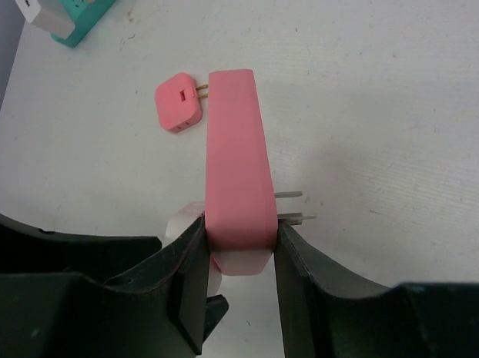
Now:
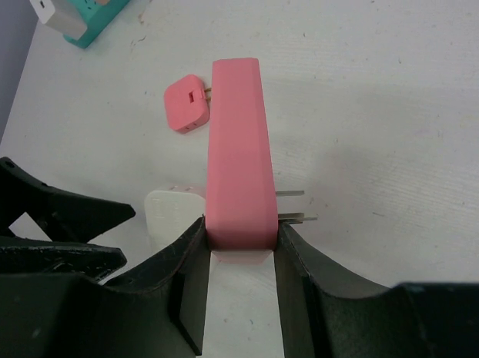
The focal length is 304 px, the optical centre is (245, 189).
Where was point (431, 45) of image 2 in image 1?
[426, 38]
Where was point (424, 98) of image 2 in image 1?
[420, 93]
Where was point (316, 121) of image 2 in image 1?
[311, 118]
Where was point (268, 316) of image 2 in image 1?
[265, 318]
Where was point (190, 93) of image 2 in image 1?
[181, 91]
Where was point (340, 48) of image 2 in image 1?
[333, 43]
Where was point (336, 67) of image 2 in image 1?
[329, 63]
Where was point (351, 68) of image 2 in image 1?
[345, 63]
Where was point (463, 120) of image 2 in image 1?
[460, 114]
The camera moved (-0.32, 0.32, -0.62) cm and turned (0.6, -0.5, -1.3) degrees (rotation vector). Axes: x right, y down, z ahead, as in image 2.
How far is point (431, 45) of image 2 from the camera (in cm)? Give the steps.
In image 1: (426, 38)
Lens distortion: small
With the camera's turn undone = (426, 38) rotated by (-0.6, 0.5, 1.3) degrees = (432, 45)
Disparity in x = 432 - 431 = 1 px, too small to triangulate
Estimated depth: about 27.4 cm
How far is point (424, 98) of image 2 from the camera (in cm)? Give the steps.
In image 1: (420, 93)
Lens distortion: small
With the camera's turn undone = (420, 93) rotated by (-0.6, 0.5, 1.3) degrees = (425, 100)
Disparity in y = 100 - 98 = 2 px, too small to triangulate
Estimated depth: about 27.1 cm
